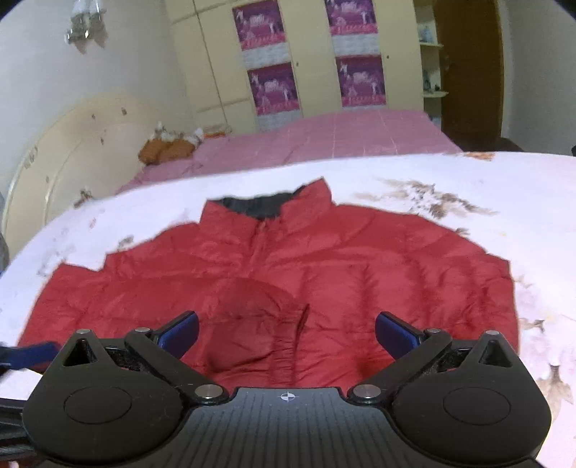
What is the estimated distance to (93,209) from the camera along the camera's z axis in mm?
559

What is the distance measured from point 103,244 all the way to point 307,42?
82.94 inches

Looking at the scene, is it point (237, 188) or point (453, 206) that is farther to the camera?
point (237, 188)

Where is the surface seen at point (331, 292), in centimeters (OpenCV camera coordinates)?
(3.7, 3.9, 24.0)

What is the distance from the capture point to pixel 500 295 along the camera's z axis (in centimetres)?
18.8

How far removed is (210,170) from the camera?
4.598ft

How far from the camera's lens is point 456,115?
2.153 metres

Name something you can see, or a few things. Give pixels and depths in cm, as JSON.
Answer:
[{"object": "cream wardrobe", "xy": [313, 58], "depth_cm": 175.1}, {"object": "jacket", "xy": [378, 259], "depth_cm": 25.7}, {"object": "cream headboard", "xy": [72, 151], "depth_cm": 96.0}, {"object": "brown door", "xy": [468, 72], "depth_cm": 181.2}, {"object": "pink cover", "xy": [324, 137], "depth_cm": 133.8}]

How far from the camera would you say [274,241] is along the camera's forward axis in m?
0.307

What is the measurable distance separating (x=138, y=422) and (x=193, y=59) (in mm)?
2558

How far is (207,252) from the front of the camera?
30.5 centimetres

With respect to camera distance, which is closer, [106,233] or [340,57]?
[106,233]

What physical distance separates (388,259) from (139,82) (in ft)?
6.501

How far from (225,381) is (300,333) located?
75 millimetres

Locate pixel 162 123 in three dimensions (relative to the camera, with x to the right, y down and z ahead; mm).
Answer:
(-946, -934, 1675)

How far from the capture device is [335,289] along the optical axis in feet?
0.790

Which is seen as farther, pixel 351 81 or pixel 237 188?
pixel 351 81

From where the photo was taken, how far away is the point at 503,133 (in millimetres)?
2136
